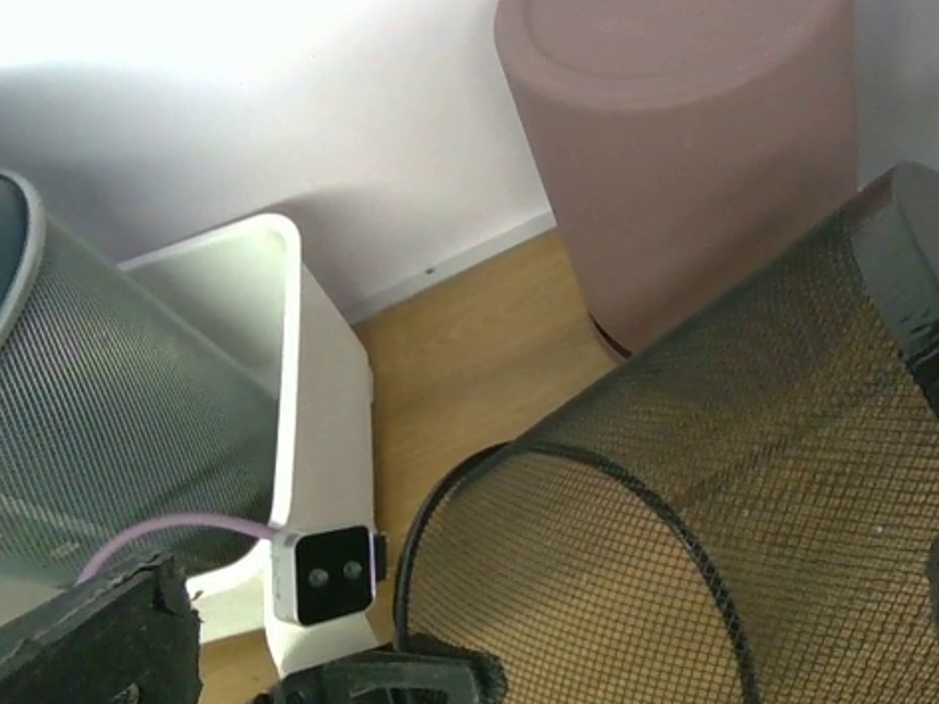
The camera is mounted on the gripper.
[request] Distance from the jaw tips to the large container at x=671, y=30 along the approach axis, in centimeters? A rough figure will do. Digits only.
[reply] 34
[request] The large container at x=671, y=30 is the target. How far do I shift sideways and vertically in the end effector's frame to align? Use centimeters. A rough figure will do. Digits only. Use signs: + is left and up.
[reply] -6, 3
